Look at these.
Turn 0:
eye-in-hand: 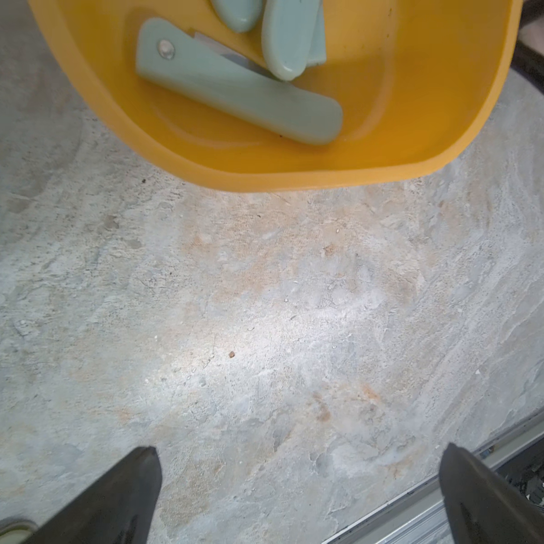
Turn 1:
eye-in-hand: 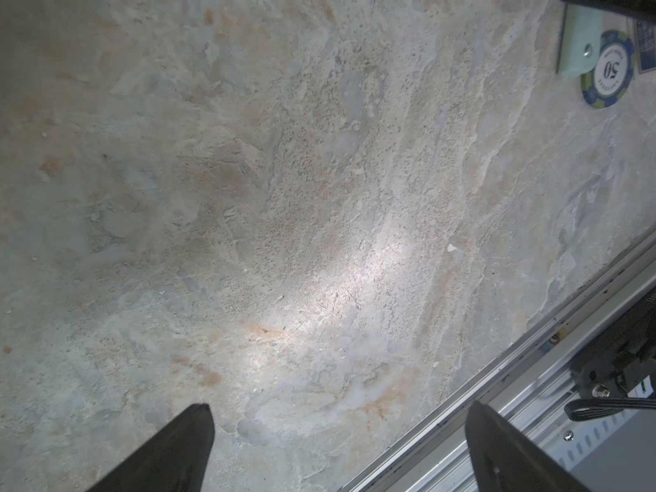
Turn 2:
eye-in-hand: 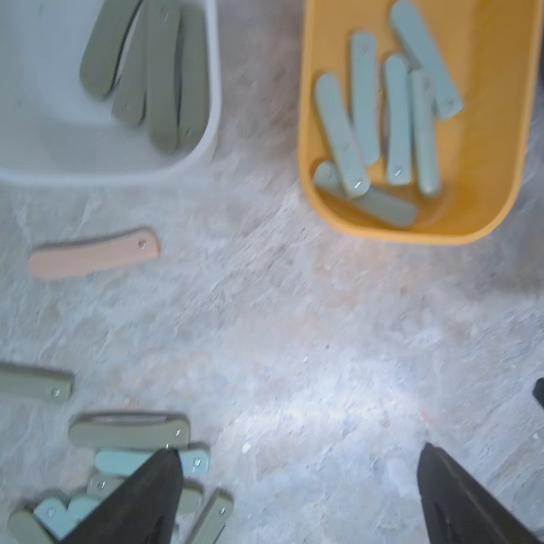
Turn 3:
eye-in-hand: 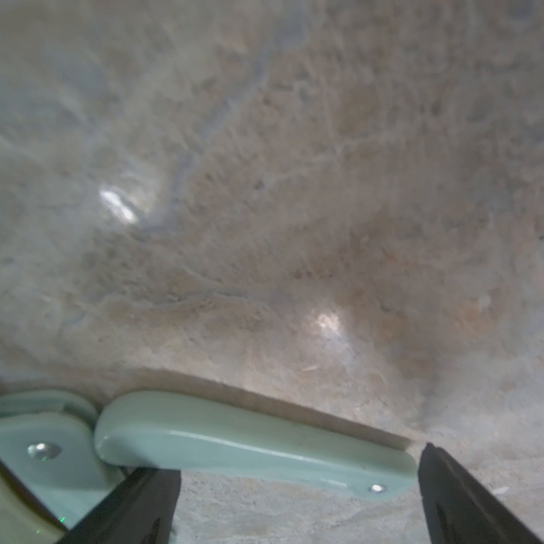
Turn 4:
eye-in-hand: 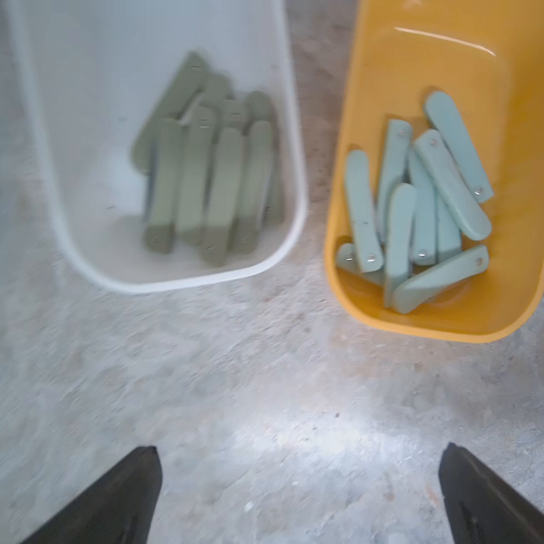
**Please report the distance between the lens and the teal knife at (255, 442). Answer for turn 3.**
3.0 in

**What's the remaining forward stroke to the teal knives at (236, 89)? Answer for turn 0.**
3.8 in

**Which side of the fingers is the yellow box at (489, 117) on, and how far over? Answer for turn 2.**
5.9 in to the right

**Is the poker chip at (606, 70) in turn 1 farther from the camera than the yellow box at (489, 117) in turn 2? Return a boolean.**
false

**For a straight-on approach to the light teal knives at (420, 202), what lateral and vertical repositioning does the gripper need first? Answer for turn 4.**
3.8 in to the right; 1.2 in up

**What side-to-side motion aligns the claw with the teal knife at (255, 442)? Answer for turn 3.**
0.5 in to the left

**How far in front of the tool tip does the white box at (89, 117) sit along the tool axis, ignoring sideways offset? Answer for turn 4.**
8.0 in

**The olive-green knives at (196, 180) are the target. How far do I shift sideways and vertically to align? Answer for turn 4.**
3.3 in to the left; 1.9 in up

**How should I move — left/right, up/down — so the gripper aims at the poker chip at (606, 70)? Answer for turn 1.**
6.6 in to the right; 4.2 in up

